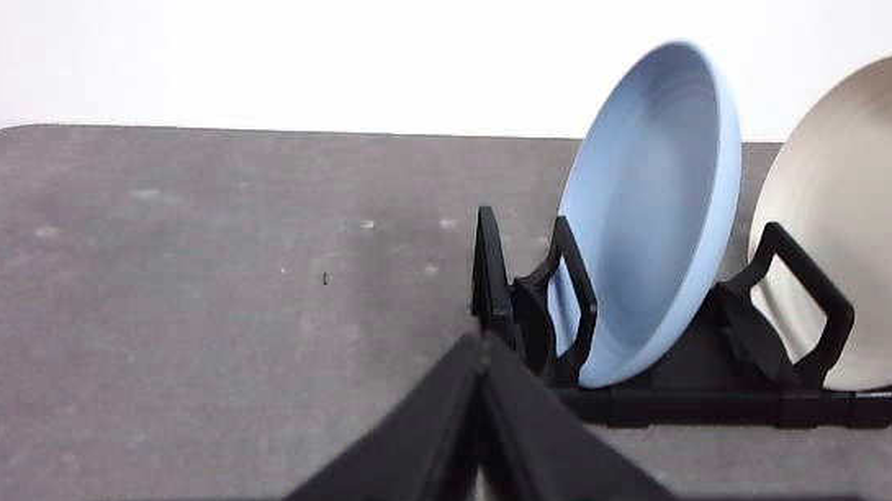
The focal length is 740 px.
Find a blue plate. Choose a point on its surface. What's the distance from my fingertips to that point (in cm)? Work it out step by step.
Where the fingertips would meet: at (483, 386), depth ≈ 12.3 cm
Blue plate: at (648, 205), depth ≈ 45.5 cm
Ahead = object depth − fingertip depth = 45.5 − 12.3 = 33.2 cm
Right of the fingertips ≈ 10.4 cm
Down from the fingertips ≈ -3.1 cm
Total distance = √(ahead² + right² + down²) = √(33.2² + 10.4² + (-3.1)²) = 34.9 cm
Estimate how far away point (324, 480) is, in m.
0.083
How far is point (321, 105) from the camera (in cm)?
76.7
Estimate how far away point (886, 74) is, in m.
0.452
